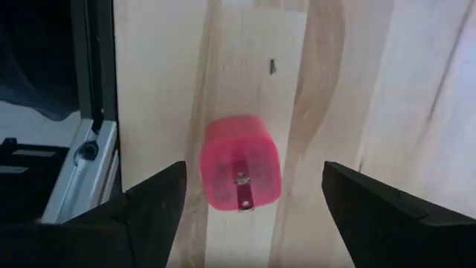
depth at the small pink block located at [241, 173]: 4 inches.
